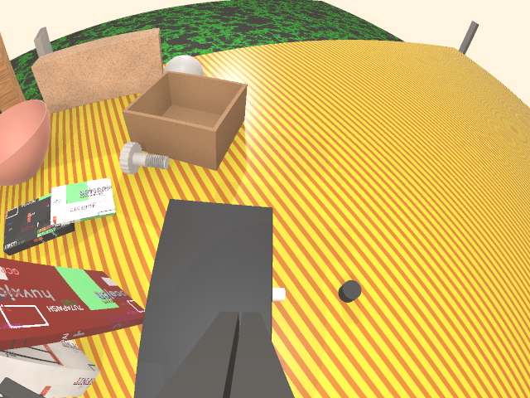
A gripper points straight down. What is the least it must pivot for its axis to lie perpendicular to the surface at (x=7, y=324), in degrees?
~67°
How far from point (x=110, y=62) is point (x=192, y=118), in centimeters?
~17.5 centimetres
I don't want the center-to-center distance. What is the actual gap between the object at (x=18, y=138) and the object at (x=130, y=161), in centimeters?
~11.8 centimetres
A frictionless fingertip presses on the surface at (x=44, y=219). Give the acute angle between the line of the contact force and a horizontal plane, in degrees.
~90°
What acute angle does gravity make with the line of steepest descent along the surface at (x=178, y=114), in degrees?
~90°
